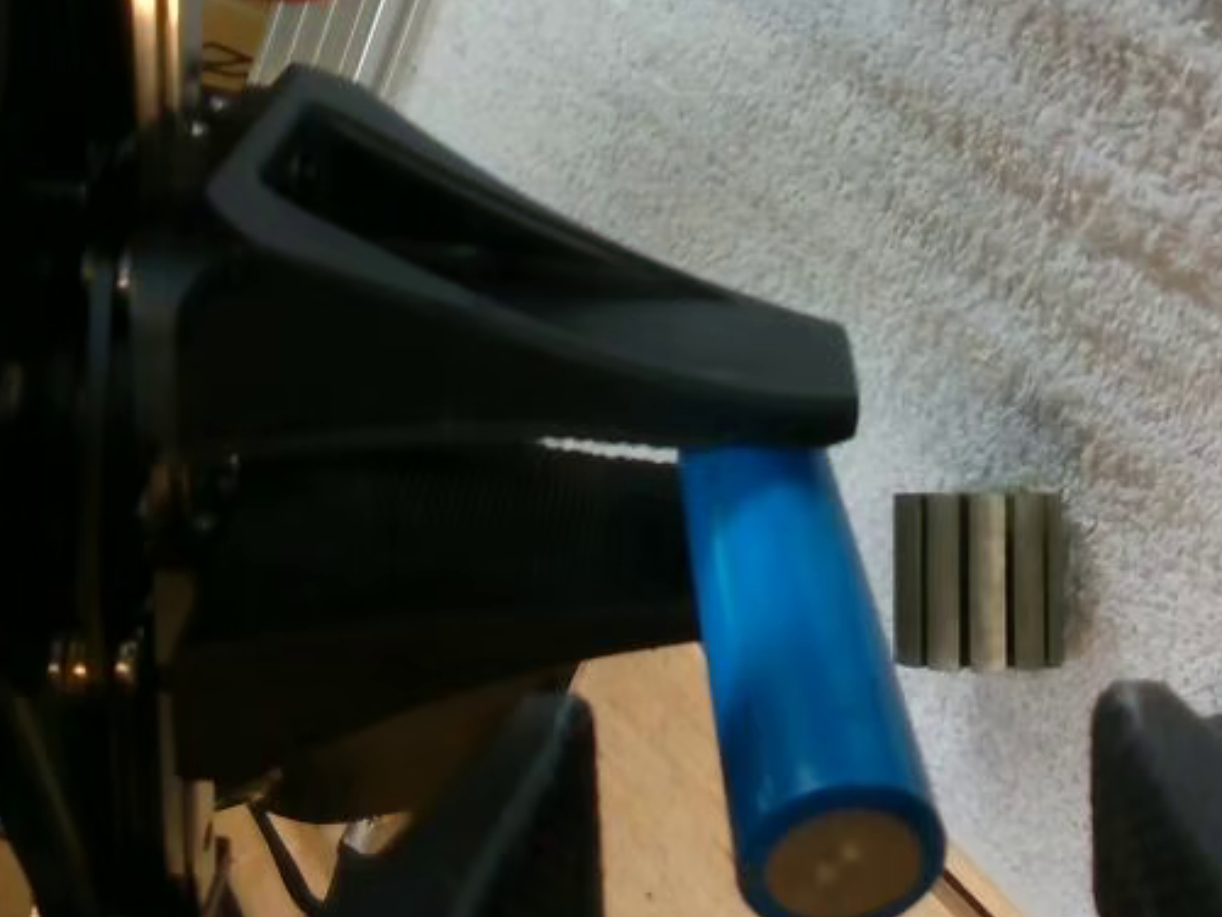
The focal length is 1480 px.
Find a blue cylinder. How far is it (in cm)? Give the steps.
Location: (837, 835)
Edge pixels: (714, 698), (894, 671)
Span in pixels = √((894 − 714)² + (698 − 671)²) = 182 px
Physical span ≈ 1.7 cm
Distance = focal length × physical span / span in pixels = 1480 × 1.7 / 182 = 13.8 cm
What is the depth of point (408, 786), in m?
0.470
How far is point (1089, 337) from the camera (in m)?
0.358
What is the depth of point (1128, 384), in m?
0.350
